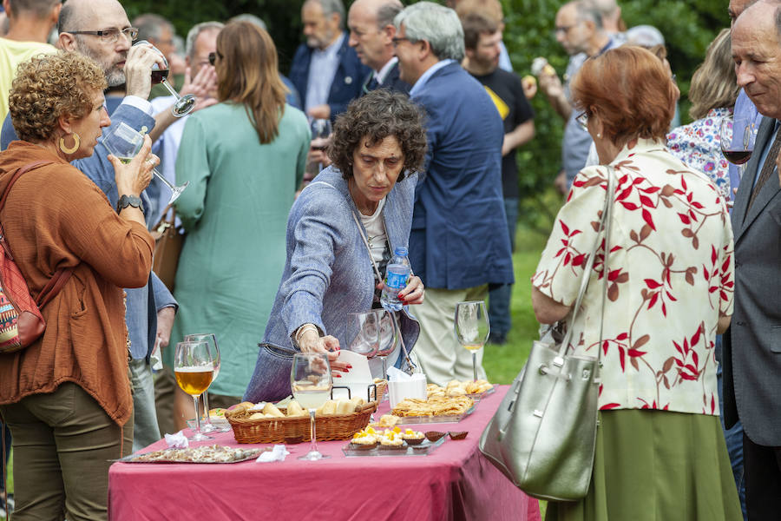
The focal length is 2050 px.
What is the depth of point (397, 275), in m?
7.357
